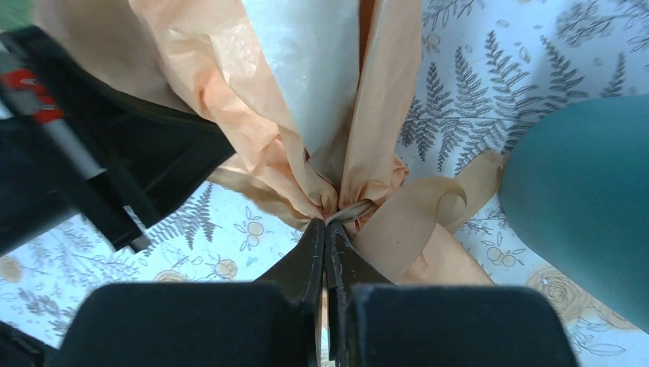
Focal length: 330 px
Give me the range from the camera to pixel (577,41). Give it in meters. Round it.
Estimated at 0.19 m.
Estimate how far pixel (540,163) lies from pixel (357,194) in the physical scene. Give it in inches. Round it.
roughly 4 in
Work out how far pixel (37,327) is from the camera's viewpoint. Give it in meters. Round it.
I'd estimate 0.32 m.
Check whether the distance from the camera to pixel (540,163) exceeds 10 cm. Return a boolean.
true
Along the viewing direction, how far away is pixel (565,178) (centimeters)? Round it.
It's 14 cm away.
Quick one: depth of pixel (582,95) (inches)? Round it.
Approximately 8 in.
